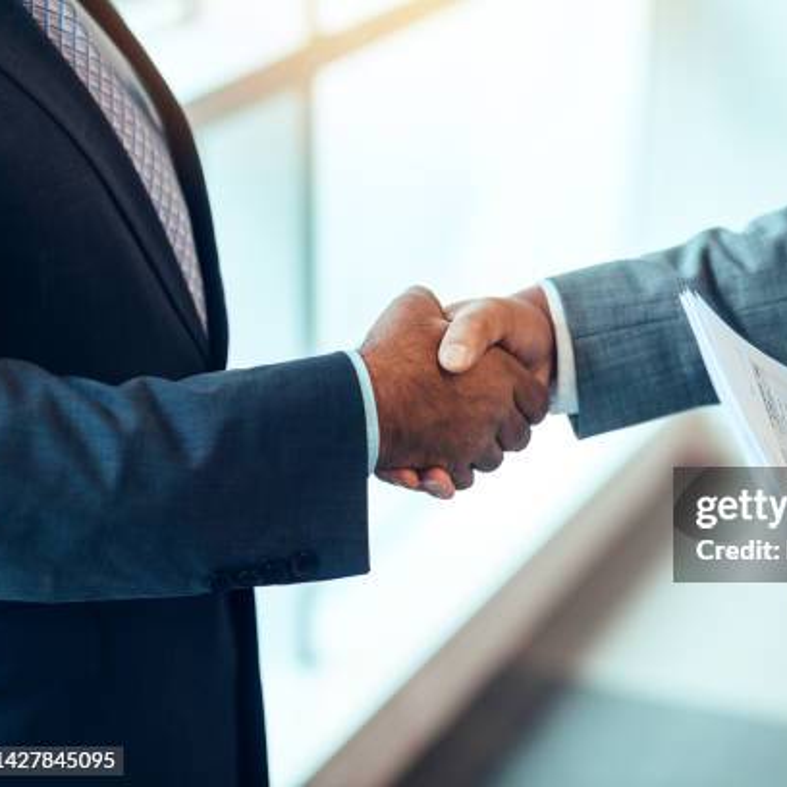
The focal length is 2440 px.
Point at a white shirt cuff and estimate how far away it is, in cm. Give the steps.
Location: (562, 355)
Edge pixels: (550, 280), (568, 413)
Apparent span = sqrt((568 - 550)**2 + (413 - 280)**2) = 134 px
Actual span ~ 8.0 cm
Depth = focal length * actual span / apparent span = 2440 * 8.0 / 134 = 145.7 cm
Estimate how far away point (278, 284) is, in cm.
172.4
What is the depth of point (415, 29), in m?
1.828
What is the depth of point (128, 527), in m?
1.172
